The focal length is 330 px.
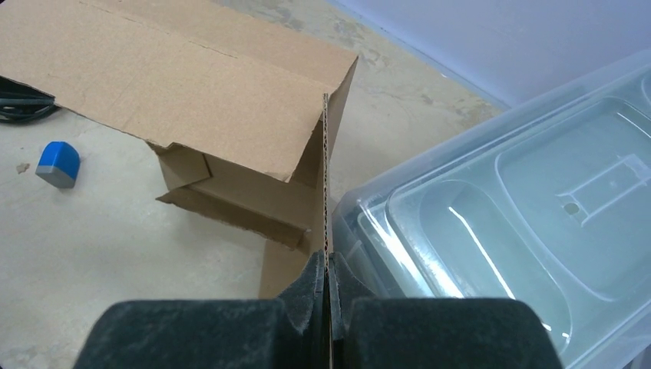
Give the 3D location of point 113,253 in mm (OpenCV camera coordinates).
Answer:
(-273, 80, 412)

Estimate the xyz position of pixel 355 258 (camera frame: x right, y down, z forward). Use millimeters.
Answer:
(19, 54, 262)

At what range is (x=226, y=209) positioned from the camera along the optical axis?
43.8 cm

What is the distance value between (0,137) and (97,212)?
0.626 feet

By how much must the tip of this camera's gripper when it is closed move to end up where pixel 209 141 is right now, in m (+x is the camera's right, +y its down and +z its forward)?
(-0.055, -0.049, 0.007)

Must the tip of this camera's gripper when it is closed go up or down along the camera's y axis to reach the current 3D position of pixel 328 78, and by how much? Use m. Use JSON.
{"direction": "up", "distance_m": 0.087}

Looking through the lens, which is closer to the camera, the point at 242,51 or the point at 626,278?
the point at 242,51

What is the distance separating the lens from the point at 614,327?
214 millimetres

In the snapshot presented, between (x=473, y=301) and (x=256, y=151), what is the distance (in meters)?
0.135

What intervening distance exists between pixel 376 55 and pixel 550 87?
0.944ft

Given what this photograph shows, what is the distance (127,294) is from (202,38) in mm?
345

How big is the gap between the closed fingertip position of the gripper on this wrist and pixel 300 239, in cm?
28.8

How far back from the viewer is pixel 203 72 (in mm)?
170

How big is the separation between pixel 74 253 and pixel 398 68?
555 millimetres

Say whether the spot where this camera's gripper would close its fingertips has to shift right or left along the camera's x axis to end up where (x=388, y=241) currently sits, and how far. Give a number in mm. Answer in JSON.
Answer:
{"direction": "right", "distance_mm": 41}

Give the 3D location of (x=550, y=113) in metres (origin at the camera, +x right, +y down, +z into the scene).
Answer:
(0.194, -0.067, 0.292)

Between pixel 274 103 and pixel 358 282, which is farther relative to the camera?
pixel 274 103

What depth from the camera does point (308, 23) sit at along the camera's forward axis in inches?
24.01

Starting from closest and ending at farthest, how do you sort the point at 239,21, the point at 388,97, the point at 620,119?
the point at 239,21
the point at 620,119
the point at 388,97

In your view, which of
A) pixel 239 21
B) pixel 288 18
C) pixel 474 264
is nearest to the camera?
pixel 239 21

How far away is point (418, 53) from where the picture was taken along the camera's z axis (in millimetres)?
605

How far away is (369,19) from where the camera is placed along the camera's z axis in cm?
63.2

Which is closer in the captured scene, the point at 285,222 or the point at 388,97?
the point at 285,222

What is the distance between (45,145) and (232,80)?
457 millimetres

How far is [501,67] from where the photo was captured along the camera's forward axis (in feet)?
1.816

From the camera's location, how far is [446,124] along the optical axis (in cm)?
54.2

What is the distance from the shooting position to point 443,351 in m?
0.031
